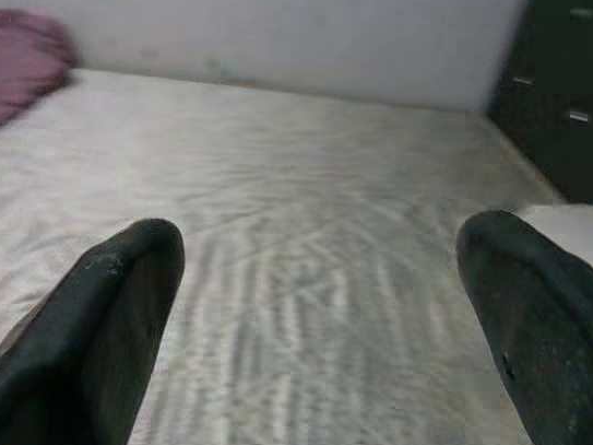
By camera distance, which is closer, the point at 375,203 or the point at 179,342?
the point at 179,342

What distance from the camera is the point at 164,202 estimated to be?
0.772m

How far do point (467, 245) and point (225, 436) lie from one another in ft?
1.374

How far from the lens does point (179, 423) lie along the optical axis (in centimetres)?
45.0

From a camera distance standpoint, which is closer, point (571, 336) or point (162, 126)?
point (571, 336)

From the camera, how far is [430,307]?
63.3 cm

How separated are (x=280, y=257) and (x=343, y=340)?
17.5 centimetres

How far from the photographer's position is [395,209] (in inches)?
33.02

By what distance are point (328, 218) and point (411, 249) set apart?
15.2cm

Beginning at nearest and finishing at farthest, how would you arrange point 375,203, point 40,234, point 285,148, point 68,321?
point 68,321
point 40,234
point 375,203
point 285,148

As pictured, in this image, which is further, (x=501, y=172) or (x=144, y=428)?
(x=501, y=172)

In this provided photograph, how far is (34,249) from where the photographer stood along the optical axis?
0.640 meters

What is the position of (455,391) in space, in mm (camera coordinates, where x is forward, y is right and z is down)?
(523, 186, 198)

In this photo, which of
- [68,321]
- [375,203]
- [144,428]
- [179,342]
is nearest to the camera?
[68,321]

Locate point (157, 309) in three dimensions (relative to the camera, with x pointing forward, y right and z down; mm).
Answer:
(90, -28, 18)

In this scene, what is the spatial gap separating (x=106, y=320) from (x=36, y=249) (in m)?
0.674

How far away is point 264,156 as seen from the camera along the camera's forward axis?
949mm

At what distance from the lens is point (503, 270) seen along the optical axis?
3.24 inches

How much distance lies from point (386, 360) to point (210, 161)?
1.781ft

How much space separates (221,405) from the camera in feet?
1.549

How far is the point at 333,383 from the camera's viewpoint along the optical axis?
0.511 m

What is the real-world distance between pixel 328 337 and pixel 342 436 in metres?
0.131

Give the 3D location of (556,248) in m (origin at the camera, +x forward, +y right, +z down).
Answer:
(0.077, 0.045, 0.005)
